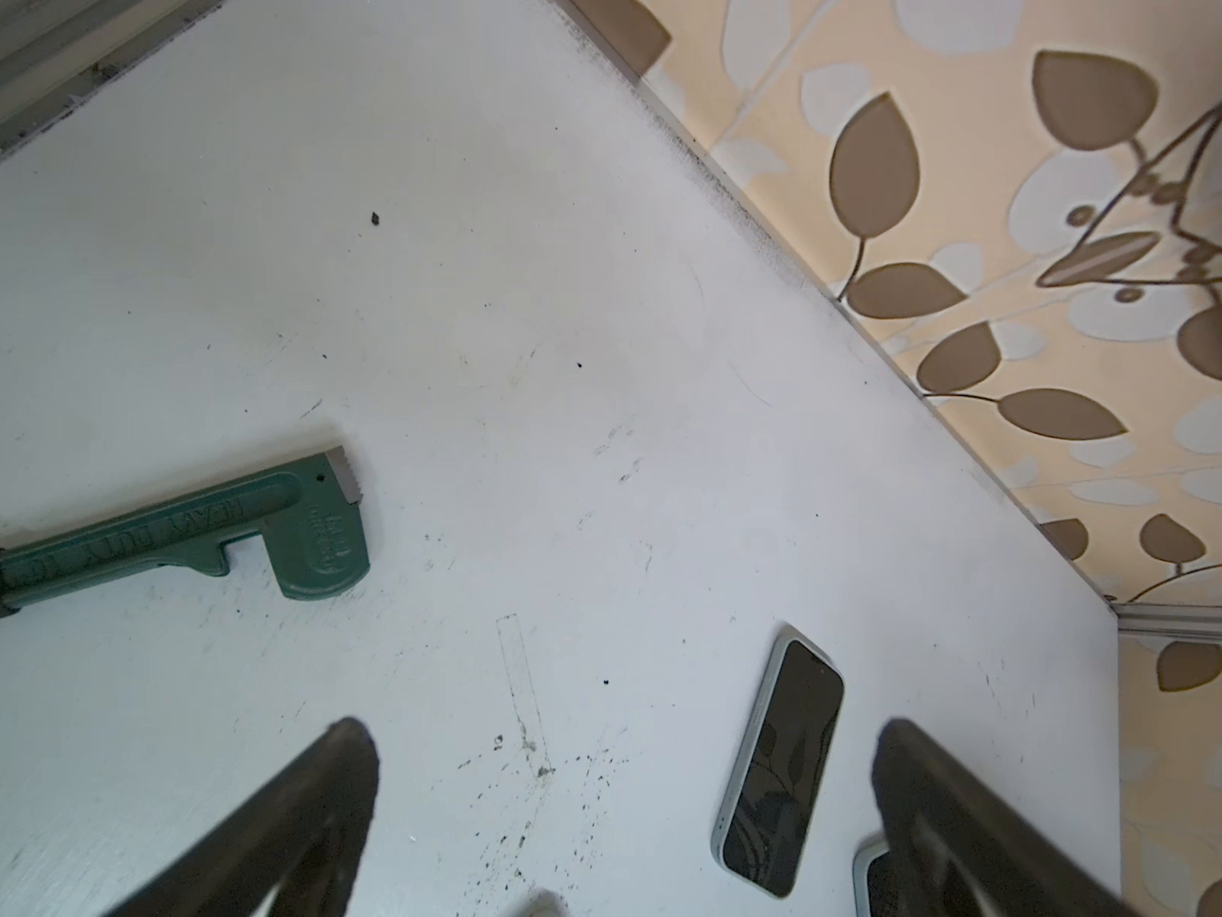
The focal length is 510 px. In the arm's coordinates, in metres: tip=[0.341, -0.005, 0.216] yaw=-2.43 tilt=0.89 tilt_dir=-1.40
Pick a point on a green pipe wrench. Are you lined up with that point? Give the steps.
Green pipe wrench: pixel (295, 504)
Where the gripper would land if it went straight down: (403, 663)
Offset right in the picture ≈ -0.057 m
Offset up in the picture ≈ 0.067 m
Picture right, in the arm's axes = (cos(yaw), sin(yaw)) = (cos(-2.43), sin(-2.43)) = (-0.757, -0.653)
Picture up, in the arm's axes = (-sin(yaw), cos(yaw)) = (0.653, -0.757)
Move = offset right × picture right + offset up × picture up = -0.057 × (-0.757, -0.653) + 0.067 × (0.653, -0.757) = (0.087, -0.013) m
Goal = tip + move = (0.341, -0.005) + (0.087, -0.013) = (0.428, -0.018) m
Length of the move = √(0.087² + (-0.013)²) = 0.088 m
Lined up (within 0.02 m)? 0.088 ≥ 0.02, so no
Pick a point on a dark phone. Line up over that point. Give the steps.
Dark phone: pixel (763, 829)
Where the gripper would land if it went straight down: (403, 663)
Offset right in the picture ≈ 0.236 m
Offset up in the picture ≈ -0.109 m
Picture right, in the arm's axes = (cos(yaw), sin(yaw)) = (cos(-2.43), sin(-2.43)) = (-0.757, -0.653)
Picture up, in the arm's axes = (-sin(yaw), cos(yaw)) = (0.653, -0.757)
Move = offset right × picture right + offset up × picture up = 0.236 × (-0.757, -0.653) + (-0.109) × (0.653, -0.757) = (-0.250, -0.072) m
Goal = tip + move = (0.341, -0.005) + (-0.250, -0.072) = (0.091, -0.077) m
Length of the move = √((-0.250)² + (-0.072)²) = 0.260 m
Lined up already (within 0.02 m)? 0.260 ≥ 0.02, so no
